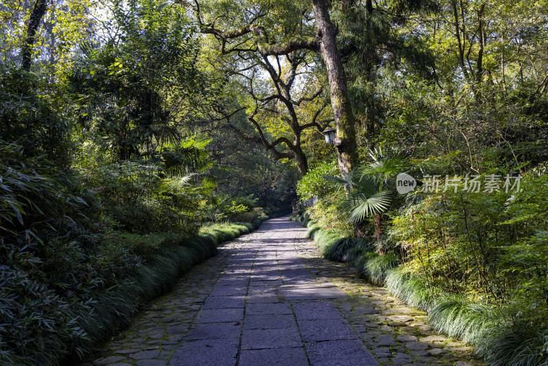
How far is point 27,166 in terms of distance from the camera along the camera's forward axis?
10.9 ft

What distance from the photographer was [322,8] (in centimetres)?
859

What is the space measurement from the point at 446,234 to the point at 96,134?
6.23 meters

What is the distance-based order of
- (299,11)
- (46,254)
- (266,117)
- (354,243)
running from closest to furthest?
1. (46,254)
2. (354,243)
3. (299,11)
4. (266,117)

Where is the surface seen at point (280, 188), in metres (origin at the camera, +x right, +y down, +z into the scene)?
(0.78, 0.70, 42.38)

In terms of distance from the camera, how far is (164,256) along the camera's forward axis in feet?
21.4

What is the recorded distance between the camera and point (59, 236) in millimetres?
3541

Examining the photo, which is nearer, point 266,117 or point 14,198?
point 14,198

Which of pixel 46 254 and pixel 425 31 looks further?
pixel 425 31

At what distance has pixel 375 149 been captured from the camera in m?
6.88

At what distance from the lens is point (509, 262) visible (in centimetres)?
335

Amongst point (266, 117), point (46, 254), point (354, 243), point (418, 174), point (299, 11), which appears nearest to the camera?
point (46, 254)

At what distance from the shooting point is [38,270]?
3047mm

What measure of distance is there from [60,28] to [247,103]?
9147 mm

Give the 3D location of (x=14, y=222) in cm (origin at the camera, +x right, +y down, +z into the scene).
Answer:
(-236, 36, 321)

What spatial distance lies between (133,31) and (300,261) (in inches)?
257

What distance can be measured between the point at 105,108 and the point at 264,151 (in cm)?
3040

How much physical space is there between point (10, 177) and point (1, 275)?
2.50ft

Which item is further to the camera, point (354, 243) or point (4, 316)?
point (354, 243)

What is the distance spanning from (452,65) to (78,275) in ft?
56.5

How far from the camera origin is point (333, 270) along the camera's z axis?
23.5 ft

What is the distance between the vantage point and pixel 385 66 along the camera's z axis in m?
10.4

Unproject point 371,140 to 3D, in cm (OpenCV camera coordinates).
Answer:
(222, -96, 803)
